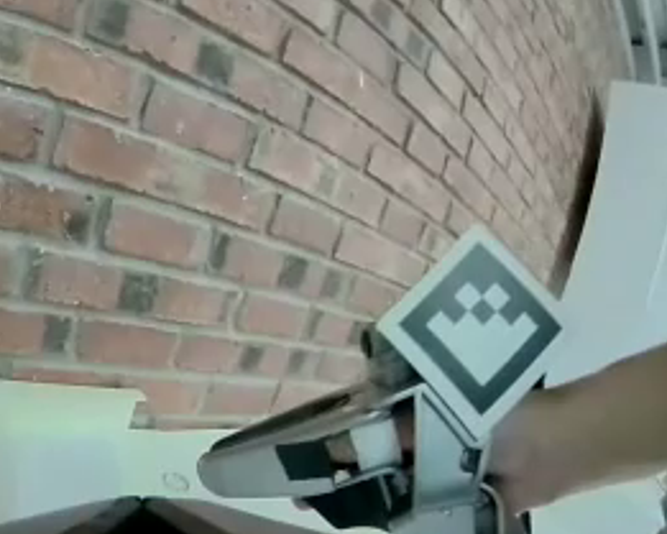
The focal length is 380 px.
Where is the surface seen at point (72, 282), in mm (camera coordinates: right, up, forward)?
(-228, -9, 290)

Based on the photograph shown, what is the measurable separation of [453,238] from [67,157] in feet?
2.195

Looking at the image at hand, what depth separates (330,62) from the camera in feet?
1.489

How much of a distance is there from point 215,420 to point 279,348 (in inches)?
5.10

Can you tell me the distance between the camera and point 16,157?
0.231m

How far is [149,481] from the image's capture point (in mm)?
312

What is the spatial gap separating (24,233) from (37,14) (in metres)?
0.187

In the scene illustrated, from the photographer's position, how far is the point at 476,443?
162 mm

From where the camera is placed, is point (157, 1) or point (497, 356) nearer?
point (497, 356)

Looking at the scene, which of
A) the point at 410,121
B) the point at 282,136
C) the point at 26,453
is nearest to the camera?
the point at 26,453

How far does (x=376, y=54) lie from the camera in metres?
0.508

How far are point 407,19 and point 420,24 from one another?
0.107 ft

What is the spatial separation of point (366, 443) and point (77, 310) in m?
0.281

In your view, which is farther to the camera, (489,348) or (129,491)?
(129,491)

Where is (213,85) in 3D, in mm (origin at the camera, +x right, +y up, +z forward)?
(-102, 178, 351)

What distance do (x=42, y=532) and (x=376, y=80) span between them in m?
0.565

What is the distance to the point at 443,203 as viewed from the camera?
2.335ft

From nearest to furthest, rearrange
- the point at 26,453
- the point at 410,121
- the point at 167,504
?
the point at 167,504, the point at 26,453, the point at 410,121

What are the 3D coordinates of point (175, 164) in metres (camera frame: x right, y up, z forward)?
(-0.141, 0.101, 0.340)

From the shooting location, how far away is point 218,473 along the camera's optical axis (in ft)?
0.600

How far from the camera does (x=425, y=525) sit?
0.178 m

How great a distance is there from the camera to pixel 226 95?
0.364 metres

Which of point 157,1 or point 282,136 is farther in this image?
point 282,136
